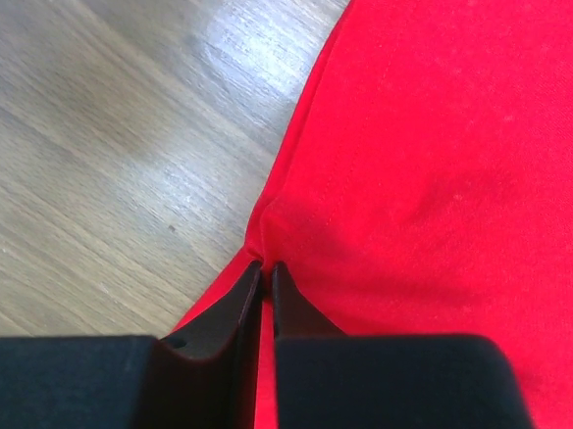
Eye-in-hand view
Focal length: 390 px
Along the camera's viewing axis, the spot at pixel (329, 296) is 159 millimetres out.
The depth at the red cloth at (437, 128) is 138 millimetres.
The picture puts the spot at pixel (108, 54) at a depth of 150 millimetres.
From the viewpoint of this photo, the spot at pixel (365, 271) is 153 millimetres away.
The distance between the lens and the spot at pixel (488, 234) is 144 millimetres.
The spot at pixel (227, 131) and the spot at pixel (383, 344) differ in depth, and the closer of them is the spot at pixel (383, 344).
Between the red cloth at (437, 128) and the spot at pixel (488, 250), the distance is 50 millimetres.
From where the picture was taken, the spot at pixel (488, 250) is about 145 millimetres away.
